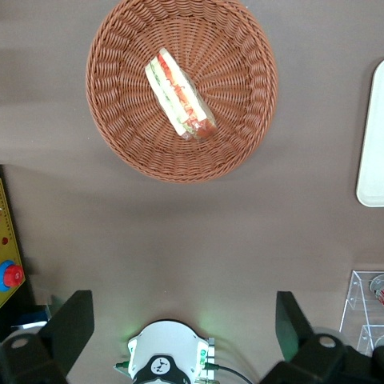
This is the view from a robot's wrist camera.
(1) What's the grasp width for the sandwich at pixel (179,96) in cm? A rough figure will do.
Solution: 5 centimetres
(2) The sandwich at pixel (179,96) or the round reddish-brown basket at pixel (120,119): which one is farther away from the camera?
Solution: The round reddish-brown basket
